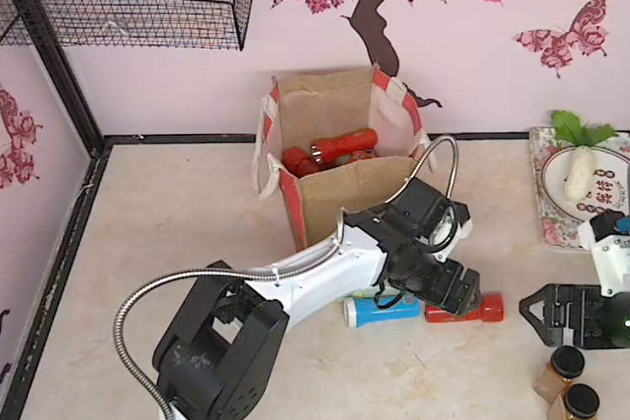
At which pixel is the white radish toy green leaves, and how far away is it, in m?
(584, 139), 1.191 m
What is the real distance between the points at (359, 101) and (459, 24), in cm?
24.0
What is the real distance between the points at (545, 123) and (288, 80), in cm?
55.4
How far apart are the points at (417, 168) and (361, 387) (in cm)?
35.7
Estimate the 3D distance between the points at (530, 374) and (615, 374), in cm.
12.8
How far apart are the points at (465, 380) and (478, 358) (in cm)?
4.2
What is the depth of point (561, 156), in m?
1.17
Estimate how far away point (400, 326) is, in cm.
96.9
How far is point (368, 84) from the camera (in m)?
1.04
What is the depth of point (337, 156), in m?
1.10
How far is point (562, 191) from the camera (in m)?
1.12
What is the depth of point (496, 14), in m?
1.09
